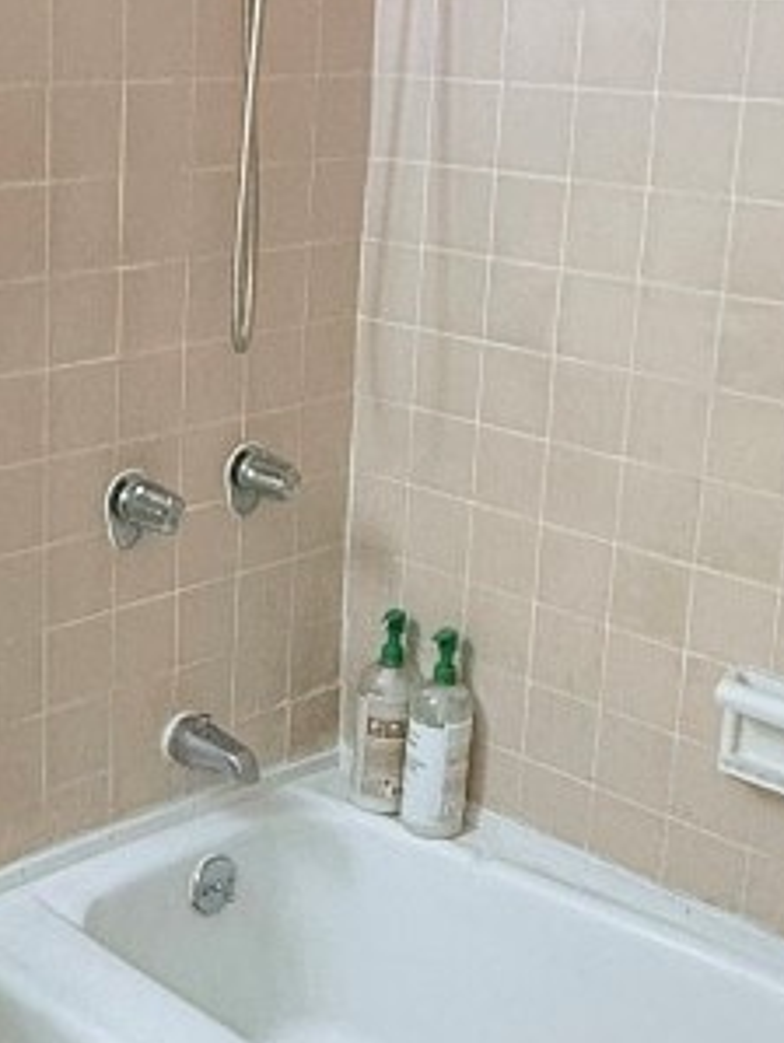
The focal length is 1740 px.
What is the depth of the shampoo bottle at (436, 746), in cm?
226.0
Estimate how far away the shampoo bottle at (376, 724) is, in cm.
231.8
